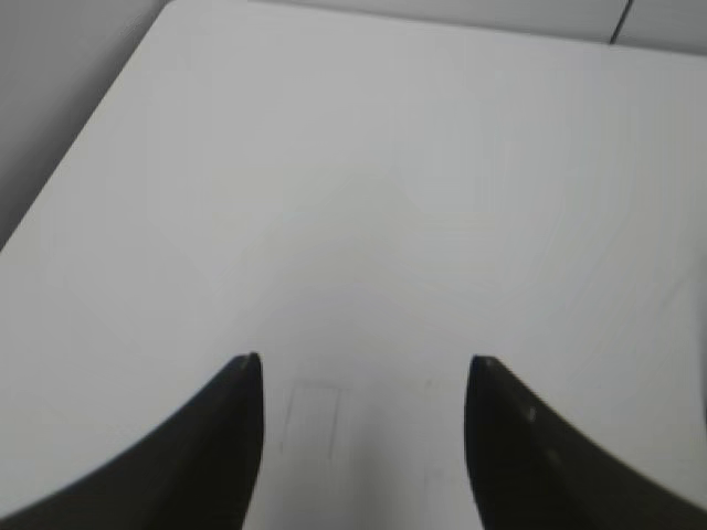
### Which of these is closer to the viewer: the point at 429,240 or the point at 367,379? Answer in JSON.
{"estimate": "point at 367,379"}

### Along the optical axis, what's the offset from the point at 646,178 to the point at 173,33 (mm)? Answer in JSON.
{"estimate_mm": 111}

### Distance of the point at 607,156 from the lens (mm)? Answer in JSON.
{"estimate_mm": 373}

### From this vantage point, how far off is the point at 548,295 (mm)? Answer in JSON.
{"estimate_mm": 319}

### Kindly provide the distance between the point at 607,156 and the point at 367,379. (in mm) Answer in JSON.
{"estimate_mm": 226}

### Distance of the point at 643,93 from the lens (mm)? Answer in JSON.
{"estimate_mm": 405}

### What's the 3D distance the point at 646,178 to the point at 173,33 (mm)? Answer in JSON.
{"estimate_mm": 392}

